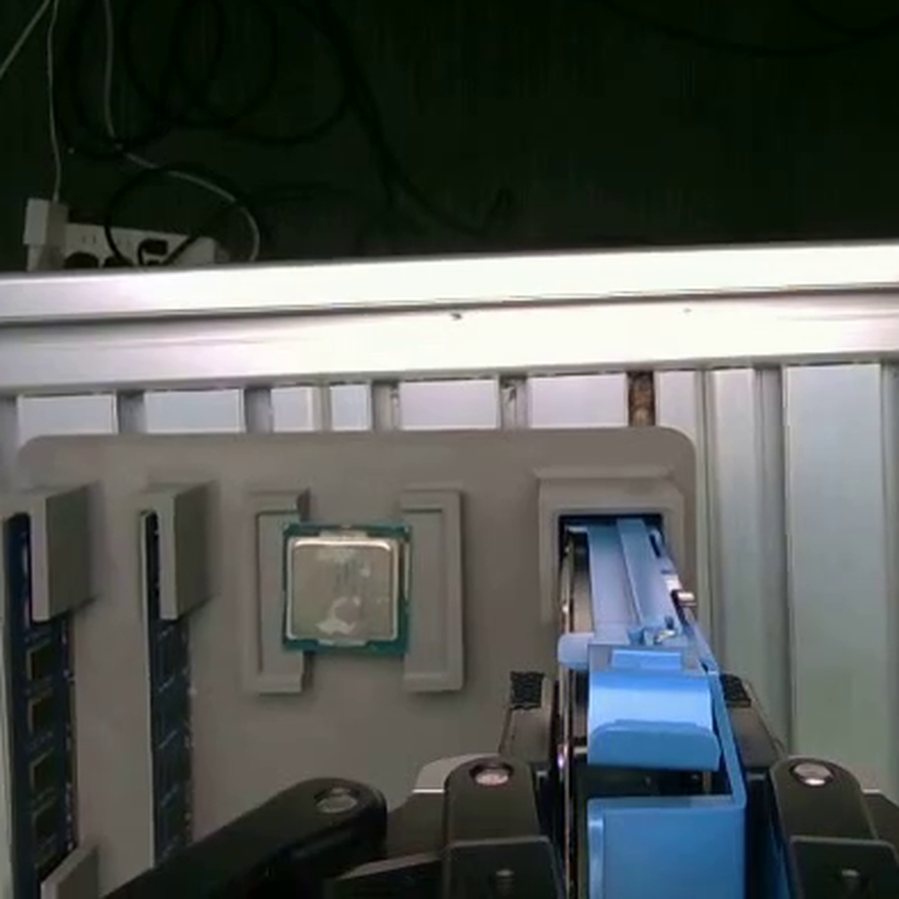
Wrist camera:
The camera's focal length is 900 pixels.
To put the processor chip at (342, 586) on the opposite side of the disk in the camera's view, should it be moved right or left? right
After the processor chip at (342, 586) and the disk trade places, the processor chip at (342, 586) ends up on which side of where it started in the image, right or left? right
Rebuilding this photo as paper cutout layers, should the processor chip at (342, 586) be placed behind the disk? yes
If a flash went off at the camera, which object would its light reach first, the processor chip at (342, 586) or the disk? the disk
